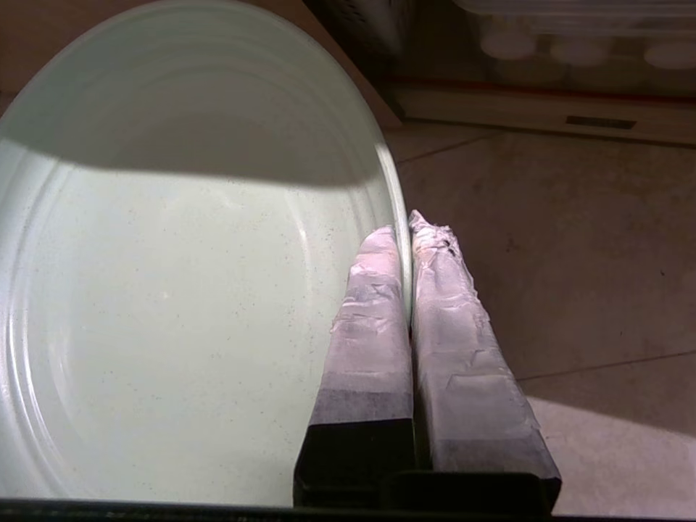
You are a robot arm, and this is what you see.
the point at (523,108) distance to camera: 54.1cm.
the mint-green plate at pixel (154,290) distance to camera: 18.5cm.
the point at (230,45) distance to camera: 16.4cm.
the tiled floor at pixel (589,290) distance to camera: 60.4cm.
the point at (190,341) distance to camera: 17.7cm.
